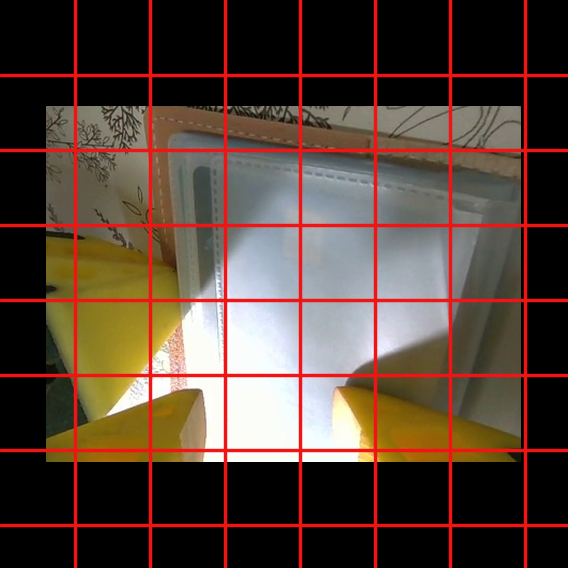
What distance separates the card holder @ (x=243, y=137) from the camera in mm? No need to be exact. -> ~94 mm.
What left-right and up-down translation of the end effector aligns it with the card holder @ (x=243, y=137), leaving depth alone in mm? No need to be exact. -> 6 mm left, then 55 mm up.
